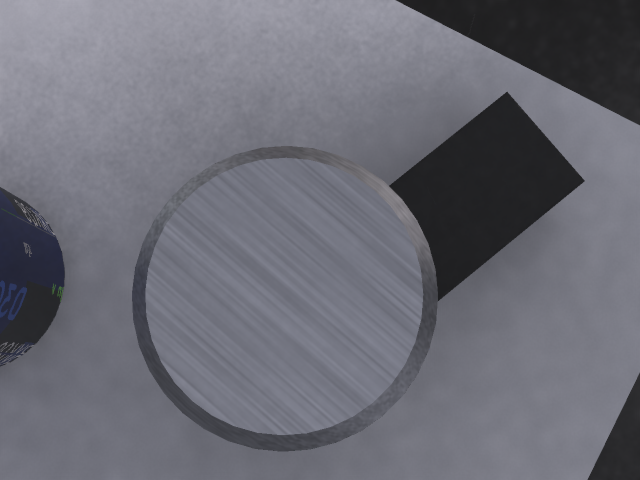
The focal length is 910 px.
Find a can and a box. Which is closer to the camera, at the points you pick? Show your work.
Can: at (284, 298), depth ~ 21.5 cm
Box: at (484, 189), depth ~ 29.0 cm
Comparison: 21.5 < 29.0
Closer: can
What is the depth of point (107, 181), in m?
0.332
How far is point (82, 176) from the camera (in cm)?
33.2
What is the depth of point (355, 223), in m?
0.217
